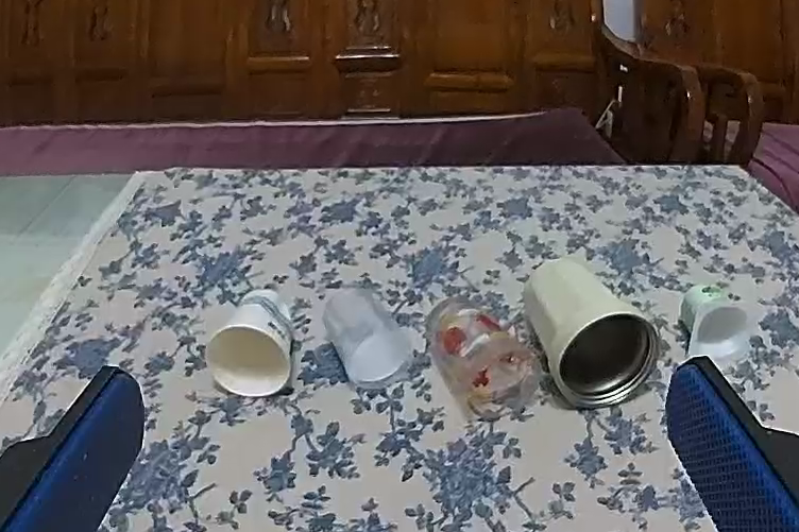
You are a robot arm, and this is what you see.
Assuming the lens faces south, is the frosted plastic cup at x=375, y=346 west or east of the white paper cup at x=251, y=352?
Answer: West.
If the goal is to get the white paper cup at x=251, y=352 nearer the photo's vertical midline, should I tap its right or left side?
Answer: Left.
